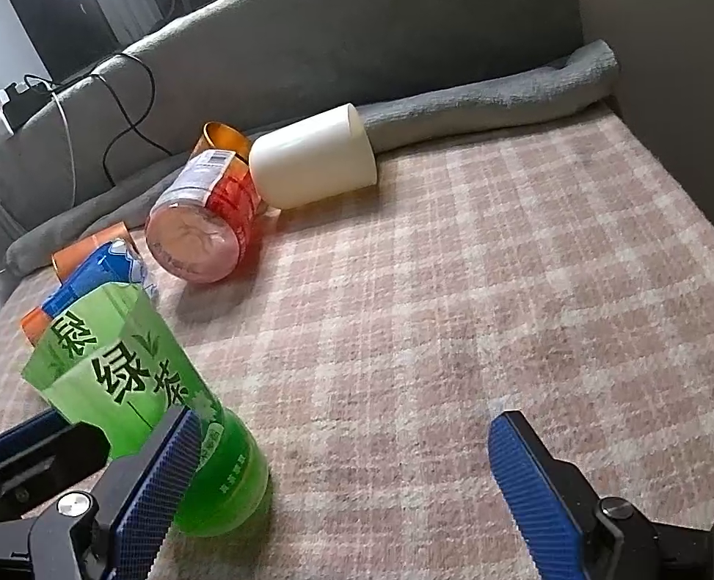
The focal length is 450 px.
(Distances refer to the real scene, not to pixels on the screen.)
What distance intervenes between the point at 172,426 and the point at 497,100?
0.368 m

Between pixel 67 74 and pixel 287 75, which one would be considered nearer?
pixel 287 75

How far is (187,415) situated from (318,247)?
0.818 feet

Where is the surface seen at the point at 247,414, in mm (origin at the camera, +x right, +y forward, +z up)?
(-62, 246, -71)

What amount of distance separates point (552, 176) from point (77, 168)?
0.562 m

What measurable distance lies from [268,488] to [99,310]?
0.121 m

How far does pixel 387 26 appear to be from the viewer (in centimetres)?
38.3

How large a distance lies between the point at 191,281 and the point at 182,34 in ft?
0.880

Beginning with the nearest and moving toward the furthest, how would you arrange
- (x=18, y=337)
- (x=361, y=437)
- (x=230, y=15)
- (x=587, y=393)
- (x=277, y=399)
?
(x=587, y=393) → (x=361, y=437) → (x=277, y=399) → (x=230, y=15) → (x=18, y=337)

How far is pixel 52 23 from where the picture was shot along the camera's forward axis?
2.488 feet

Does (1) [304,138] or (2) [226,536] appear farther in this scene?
(1) [304,138]

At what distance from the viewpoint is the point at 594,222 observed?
26.4 cm

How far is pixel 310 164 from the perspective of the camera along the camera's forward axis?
0.353 m

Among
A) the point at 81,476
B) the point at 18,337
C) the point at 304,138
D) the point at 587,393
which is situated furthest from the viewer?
the point at 18,337

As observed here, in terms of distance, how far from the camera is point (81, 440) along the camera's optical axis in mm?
126

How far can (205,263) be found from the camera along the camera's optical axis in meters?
0.342

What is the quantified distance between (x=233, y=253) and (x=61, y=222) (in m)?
0.363

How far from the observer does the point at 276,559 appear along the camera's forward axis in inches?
6.96

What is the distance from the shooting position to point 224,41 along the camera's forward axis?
15.73 inches

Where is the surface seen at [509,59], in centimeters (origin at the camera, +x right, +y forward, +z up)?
(15.4, 39.2, 23.0)

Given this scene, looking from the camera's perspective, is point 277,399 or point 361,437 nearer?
point 361,437

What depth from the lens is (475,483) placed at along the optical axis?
17.6 centimetres

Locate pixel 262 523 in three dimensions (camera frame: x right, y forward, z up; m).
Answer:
(-0.045, 0.193, -0.112)
